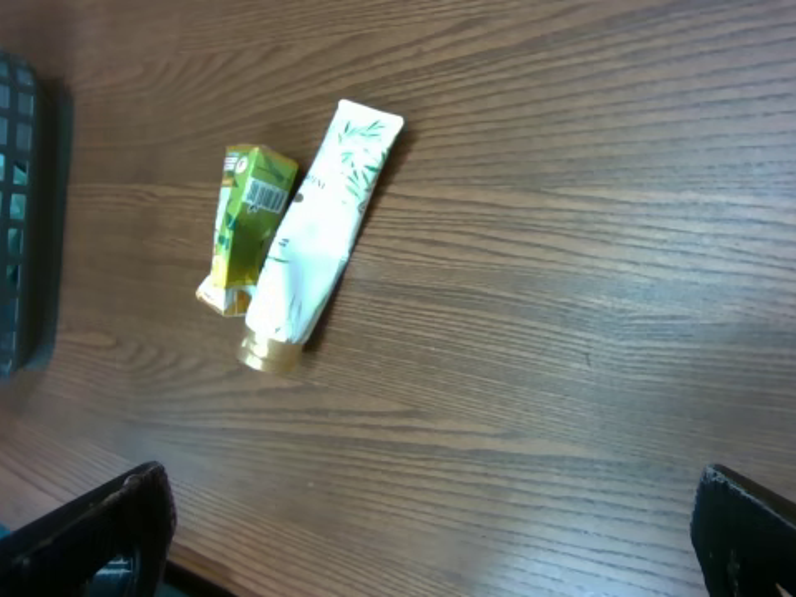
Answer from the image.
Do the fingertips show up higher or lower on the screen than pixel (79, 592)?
higher
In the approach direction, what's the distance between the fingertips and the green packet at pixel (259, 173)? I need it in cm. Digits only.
33.9
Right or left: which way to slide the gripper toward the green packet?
left
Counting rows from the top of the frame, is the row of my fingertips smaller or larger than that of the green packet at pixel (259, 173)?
larger
